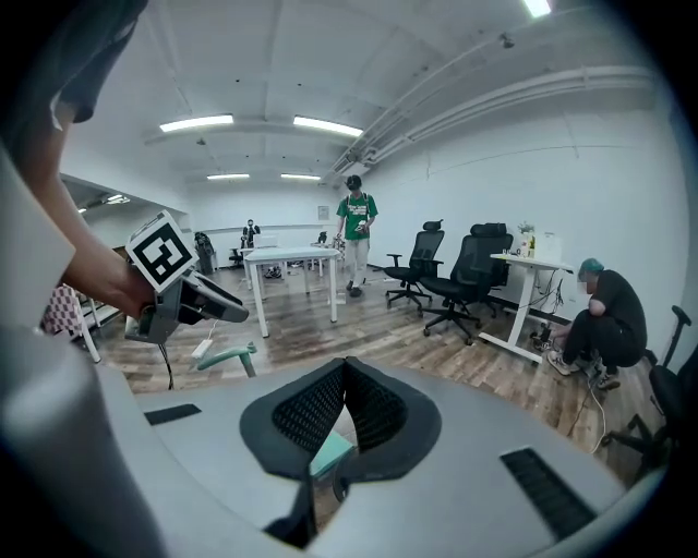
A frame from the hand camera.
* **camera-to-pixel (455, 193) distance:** 2.24 m
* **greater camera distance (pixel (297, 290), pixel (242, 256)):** pixel (242, 256)
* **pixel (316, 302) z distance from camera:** 2.21 m
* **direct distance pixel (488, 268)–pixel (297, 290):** 2.66 m
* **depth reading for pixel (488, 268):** 1.28 m
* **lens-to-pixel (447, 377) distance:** 0.86 m
